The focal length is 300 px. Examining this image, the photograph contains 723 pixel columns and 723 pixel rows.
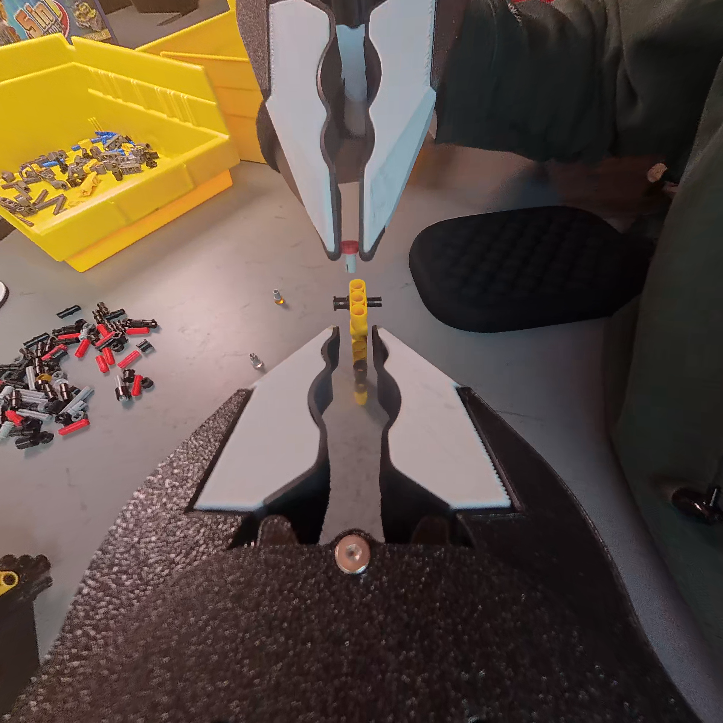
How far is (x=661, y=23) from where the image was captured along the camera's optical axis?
7.66 inches

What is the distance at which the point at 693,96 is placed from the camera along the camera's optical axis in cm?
21.4

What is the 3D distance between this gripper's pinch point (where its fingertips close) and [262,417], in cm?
7.9

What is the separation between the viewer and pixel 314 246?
29.7 centimetres

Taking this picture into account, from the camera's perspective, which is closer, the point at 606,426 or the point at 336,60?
the point at 336,60

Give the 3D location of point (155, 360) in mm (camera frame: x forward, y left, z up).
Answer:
(228, 155, 0)

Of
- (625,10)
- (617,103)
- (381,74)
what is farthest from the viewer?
(617,103)

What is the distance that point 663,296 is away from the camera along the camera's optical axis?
0.162 m

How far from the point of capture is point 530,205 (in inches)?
12.52

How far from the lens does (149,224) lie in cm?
30.8

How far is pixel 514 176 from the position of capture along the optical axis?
35.1 cm

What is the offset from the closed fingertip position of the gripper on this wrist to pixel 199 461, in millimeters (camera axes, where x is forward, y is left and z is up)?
(-80, 39, -38)

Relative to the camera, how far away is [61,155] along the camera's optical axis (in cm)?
40.0

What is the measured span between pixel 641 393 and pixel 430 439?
0.162 m

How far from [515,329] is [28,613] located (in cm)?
32.2

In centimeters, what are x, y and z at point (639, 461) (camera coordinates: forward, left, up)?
(16.2, -14.8, -5.3)

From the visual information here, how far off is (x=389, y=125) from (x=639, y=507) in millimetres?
215

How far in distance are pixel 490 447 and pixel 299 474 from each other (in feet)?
0.156

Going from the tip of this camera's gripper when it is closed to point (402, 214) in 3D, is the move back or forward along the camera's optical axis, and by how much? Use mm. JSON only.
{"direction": "forward", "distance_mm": 166}

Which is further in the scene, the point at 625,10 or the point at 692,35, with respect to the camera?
the point at 625,10

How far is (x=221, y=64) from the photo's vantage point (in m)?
0.301

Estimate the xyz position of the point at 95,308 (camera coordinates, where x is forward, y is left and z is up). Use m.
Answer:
(0.260, 0.228, 0.045)

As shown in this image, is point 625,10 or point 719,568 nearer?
point 719,568

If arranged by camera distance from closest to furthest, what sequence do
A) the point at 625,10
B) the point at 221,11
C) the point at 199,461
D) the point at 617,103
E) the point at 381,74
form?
the point at 199,461
the point at 381,74
the point at 625,10
the point at 617,103
the point at 221,11

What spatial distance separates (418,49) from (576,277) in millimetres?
193

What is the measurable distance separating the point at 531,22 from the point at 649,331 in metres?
0.224

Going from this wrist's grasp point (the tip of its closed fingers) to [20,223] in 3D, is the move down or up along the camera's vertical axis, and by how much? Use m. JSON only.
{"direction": "up", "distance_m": 0.088}
